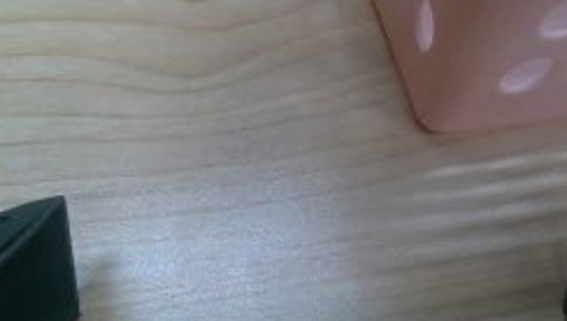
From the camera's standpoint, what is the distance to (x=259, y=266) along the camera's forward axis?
0.14 meters

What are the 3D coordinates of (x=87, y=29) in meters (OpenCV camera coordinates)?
(-0.069, -0.046, 0.179)

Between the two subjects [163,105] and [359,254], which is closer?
[359,254]

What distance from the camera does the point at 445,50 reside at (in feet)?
0.46

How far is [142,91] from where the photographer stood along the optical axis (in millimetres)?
166

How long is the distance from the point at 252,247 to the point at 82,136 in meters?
0.07

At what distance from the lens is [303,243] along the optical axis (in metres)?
0.14

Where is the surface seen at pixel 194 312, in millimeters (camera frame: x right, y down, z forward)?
(-23, 40, 130)

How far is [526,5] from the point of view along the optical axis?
0.12 meters

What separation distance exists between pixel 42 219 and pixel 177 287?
0.06m

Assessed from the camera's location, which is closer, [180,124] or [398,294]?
[398,294]

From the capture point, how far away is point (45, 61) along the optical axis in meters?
0.17

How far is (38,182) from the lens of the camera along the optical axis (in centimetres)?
14.7

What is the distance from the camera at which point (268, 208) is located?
14.6cm

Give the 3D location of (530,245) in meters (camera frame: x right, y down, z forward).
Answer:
(0.070, 0.024, 0.143)

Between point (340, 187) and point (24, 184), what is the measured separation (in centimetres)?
9.3

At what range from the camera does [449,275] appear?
138 millimetres

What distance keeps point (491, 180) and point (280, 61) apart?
7.8 centimetres

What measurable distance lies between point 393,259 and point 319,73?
0.223 feet
